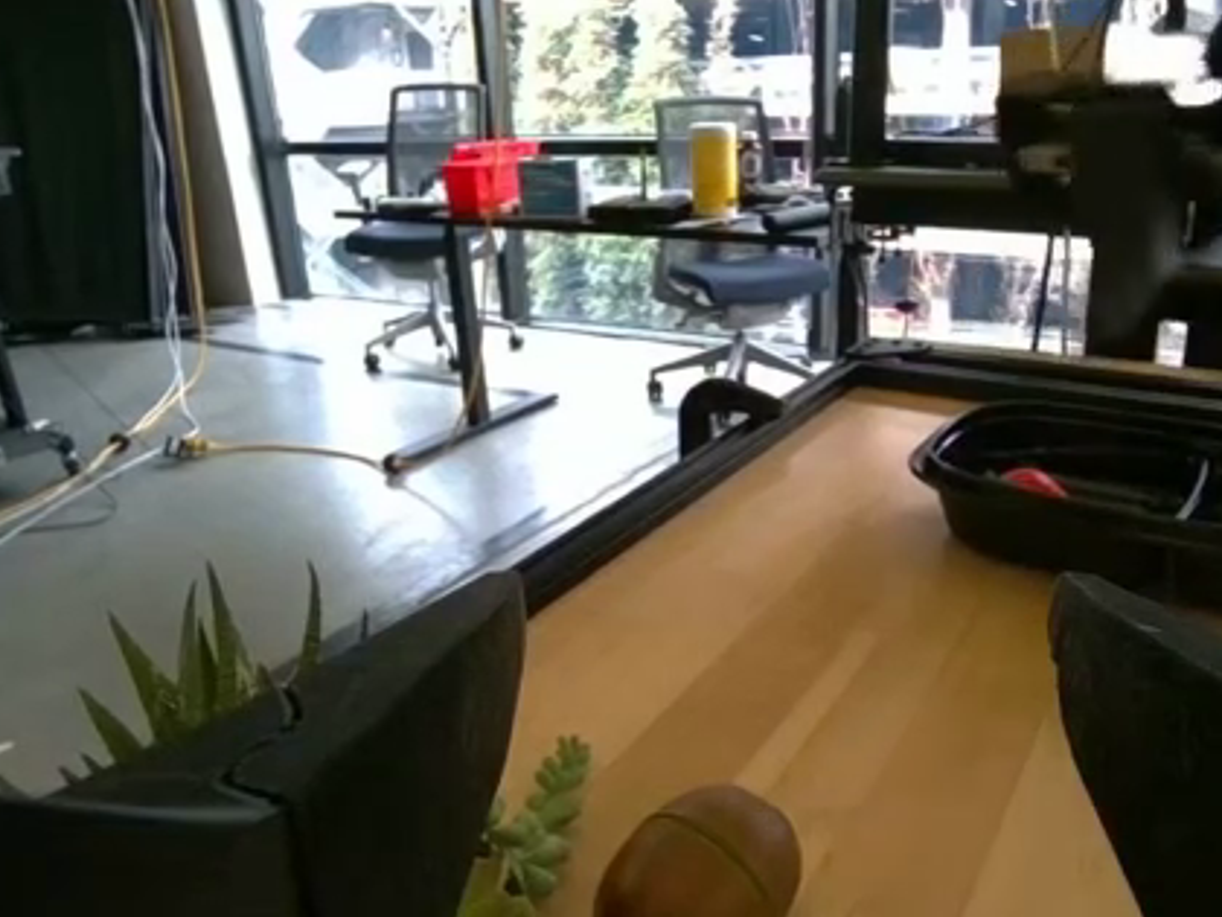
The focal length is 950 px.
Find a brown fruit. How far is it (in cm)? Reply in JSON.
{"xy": [693, 898], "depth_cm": 25.5}
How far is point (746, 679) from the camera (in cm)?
41.7
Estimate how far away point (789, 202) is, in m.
2.356
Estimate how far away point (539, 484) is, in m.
2.539
